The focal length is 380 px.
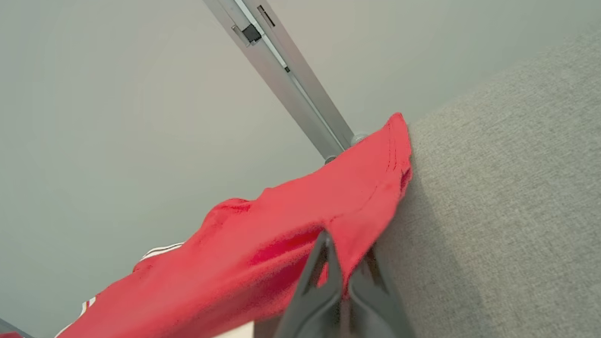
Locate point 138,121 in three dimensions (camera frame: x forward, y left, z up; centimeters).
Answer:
(69.3, 28.2, 8.1)

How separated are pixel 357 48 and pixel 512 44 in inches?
9.53

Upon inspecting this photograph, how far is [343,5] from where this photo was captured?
58.2 cm

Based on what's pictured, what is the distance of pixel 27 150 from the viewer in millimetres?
736

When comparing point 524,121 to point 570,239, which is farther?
point 524,121

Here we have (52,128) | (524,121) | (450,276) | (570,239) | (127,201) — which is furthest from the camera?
(127,201)

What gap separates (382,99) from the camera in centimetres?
64.7

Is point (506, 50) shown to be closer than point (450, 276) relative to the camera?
No

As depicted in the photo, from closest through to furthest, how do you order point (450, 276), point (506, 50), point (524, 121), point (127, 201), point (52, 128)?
point (450, 276) → point (524, 121) → point (506, 50) → point (52, 128) → point (127, 201)

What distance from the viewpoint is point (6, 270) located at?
35.39 inches

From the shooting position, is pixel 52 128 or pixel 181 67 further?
pixel 52 128

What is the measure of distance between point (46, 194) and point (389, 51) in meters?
0.71

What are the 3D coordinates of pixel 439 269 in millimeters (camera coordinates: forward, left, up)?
(175, -68, -49)

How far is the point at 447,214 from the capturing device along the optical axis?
20.1cm

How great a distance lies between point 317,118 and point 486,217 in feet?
1.65

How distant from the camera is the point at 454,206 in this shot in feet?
0.67

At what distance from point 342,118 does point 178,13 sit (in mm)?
301

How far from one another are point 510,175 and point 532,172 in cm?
1.1

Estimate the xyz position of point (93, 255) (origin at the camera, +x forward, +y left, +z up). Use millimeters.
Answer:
(859, 462, -196)

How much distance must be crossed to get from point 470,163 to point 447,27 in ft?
1.41

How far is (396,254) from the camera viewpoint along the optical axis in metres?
0.20

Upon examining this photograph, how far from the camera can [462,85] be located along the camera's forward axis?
2.028ft

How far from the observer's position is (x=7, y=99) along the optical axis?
69.1cm
